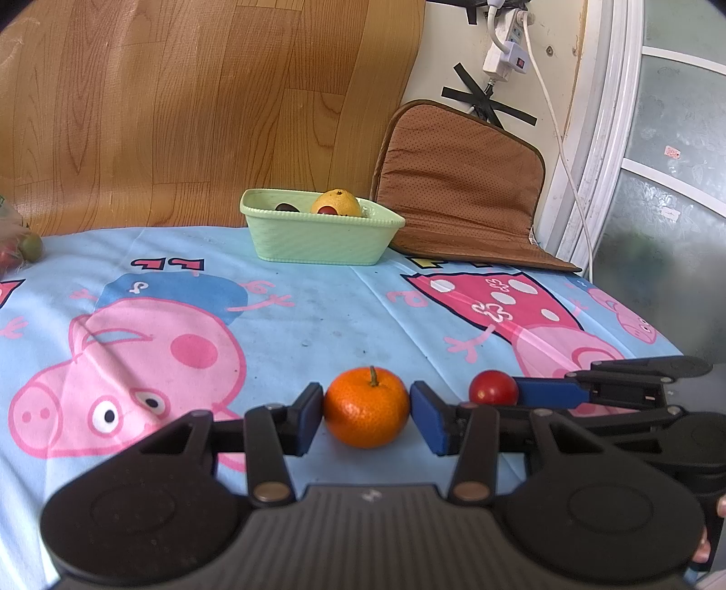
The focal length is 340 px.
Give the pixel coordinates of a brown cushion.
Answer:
(458,190)

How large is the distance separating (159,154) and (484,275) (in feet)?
1.519

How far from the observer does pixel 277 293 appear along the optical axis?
0.875 feet

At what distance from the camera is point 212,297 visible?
0.242 m

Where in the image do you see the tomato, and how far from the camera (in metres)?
(494, 387), 0.176 metres

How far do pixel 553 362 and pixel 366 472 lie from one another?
19.0cm

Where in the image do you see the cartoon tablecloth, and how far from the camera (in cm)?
(290, 326), 22.9 cm

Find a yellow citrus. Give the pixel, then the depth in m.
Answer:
[336,203], 0.399 m

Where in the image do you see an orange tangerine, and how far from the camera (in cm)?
(367,413), 13.7 cm

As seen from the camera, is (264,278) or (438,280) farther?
(438,280)

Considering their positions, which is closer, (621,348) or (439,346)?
(439,346)

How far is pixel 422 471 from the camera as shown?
14.8cm

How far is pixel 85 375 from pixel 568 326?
1.356 ft

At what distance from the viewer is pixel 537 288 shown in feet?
1.316

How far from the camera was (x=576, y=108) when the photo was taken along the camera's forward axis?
53.4 centimetres

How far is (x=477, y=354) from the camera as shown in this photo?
242 millimetres

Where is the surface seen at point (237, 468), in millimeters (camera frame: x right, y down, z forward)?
(-58, 67, 127)

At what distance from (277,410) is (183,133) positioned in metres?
0.431

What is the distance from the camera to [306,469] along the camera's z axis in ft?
0.450

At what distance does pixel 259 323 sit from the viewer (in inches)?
8.86

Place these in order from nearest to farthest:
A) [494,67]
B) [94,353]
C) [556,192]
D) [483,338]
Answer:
[94,353], [483,338], [494,67], [556,192]

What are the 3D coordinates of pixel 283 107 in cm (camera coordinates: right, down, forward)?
(-12.0, -27.8, 38.8)

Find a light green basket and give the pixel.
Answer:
(317, 247)
